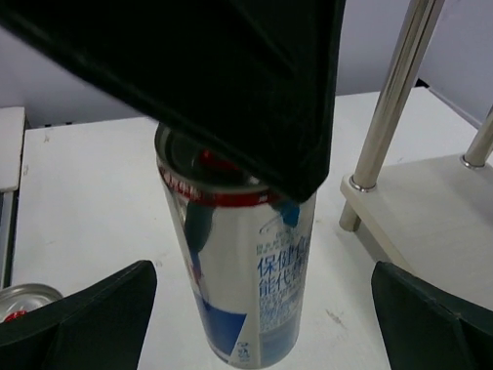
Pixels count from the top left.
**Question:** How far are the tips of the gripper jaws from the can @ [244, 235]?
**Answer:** 3.7 cm

